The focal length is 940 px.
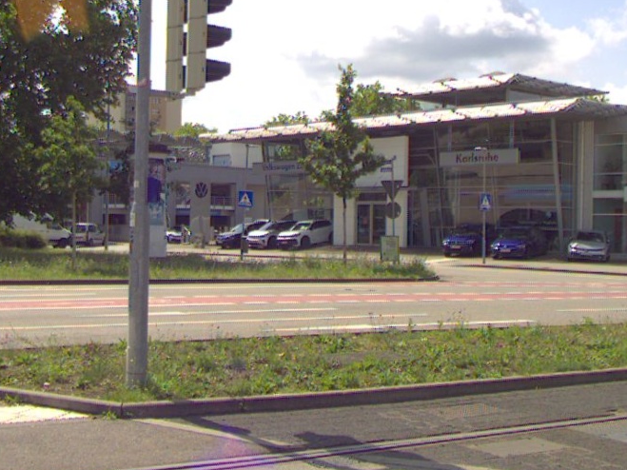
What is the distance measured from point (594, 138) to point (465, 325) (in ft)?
131

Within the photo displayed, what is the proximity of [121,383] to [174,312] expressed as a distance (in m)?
7.73

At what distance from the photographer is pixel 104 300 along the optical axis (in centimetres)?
1760

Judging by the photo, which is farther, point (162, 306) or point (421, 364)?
point (162, 306)

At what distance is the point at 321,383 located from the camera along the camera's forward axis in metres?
7.92

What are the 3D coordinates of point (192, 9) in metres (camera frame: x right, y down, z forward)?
(-0.95, -1.69, 7.20)

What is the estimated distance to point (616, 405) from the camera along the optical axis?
8333 millimetres

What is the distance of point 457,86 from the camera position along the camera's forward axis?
6167cm

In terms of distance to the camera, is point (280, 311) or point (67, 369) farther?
point (280, 311)

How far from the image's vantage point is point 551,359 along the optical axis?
10.1 meters

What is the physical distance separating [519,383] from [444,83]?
2111 inches

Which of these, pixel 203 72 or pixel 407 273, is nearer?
pixel 203 72

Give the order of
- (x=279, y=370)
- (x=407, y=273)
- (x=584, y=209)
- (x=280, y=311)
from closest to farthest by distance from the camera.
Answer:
(x=279, y=370)
(x=280, y=311)
(x=407, y=273)
(x=584, y=209)

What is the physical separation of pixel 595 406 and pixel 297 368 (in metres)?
2.55

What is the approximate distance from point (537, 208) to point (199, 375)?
54.3 metres

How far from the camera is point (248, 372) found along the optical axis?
8663mm

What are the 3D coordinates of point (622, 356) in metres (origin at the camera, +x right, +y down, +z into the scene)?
(3.13, 1.20, 10.26)

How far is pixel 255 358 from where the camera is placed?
29.9ft

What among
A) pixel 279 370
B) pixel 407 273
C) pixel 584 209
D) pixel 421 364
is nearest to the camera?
pixel 279 370

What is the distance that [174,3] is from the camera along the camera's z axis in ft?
24.9

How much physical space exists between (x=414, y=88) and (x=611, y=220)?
1652 cm

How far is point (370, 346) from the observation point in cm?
1031

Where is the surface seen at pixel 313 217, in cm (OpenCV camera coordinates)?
(-14, -104, 5888)
